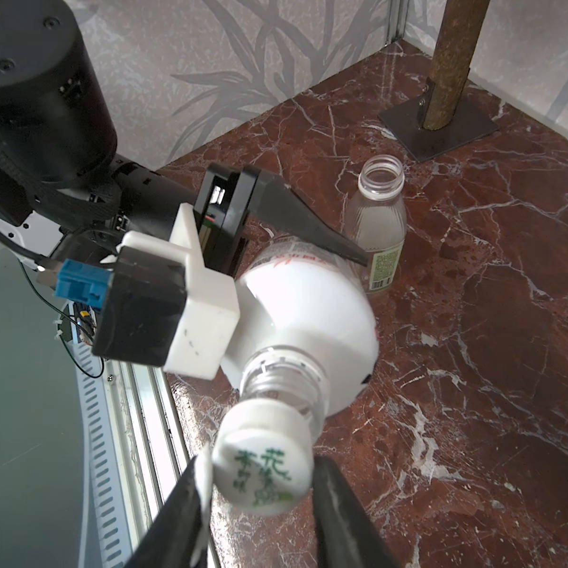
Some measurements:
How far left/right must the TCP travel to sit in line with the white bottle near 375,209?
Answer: 11.0 centimeters to the right, approximately.
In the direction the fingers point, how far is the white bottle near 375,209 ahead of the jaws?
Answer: Still 24.7 centimeters.
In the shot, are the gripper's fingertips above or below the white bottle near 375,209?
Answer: The gripper's fingertips appear below the white bottle near 375,209 in the shot.
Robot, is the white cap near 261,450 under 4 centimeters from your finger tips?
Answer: yes
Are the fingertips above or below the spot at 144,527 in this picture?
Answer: The fingertips appear above the spot at 144,527 in the picture.
